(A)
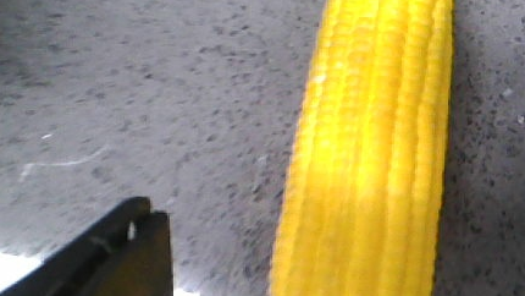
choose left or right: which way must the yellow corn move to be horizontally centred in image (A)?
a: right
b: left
b
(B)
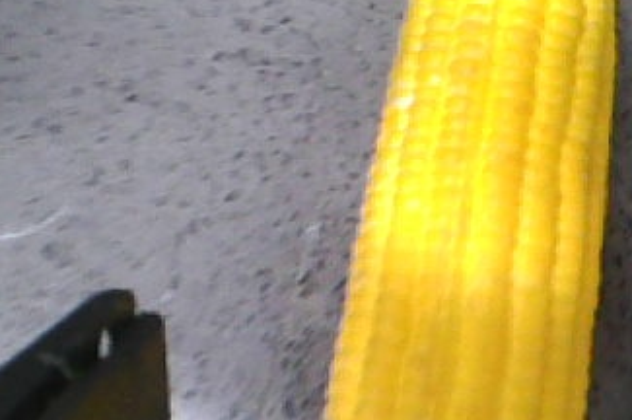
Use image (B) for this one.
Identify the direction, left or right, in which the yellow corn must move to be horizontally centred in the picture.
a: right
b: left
b
